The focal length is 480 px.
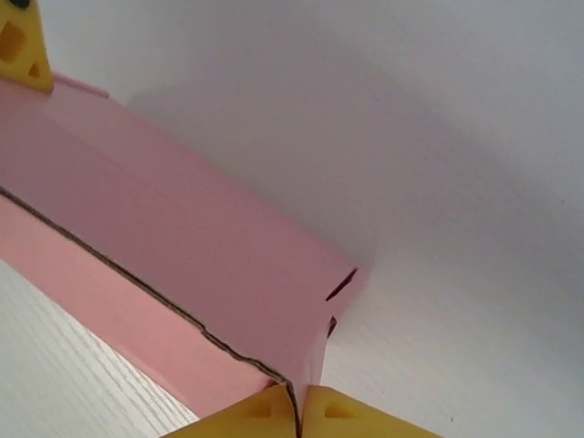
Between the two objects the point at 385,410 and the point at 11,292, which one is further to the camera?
the point at 11,292

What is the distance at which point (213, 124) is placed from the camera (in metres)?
0.228

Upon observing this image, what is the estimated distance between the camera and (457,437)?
0.190 meters

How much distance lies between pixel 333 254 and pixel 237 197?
0.049m

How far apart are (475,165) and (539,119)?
0.108 ft

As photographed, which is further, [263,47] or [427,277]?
[263,47]

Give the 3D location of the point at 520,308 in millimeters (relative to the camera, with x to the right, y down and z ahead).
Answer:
(93, 36, 193)

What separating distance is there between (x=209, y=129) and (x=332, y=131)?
0.058 m

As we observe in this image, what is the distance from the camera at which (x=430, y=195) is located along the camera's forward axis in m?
0.206

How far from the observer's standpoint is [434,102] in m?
0.211

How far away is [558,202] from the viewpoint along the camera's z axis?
196 mm

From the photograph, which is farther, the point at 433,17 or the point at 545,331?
the point at 433,17

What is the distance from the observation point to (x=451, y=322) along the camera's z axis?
0.197m

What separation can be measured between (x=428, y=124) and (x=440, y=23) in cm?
4.7

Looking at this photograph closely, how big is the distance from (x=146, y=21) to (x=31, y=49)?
0.105 metres

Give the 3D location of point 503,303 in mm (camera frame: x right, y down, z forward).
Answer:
(86, 34, 195)

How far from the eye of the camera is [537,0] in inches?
8.23

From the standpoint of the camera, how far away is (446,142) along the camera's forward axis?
0.208 metres

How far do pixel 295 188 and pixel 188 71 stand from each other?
0.080 m

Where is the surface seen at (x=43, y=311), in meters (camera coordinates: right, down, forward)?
(-0.118, 0.044, 0.227)

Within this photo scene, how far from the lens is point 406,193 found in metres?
0.208
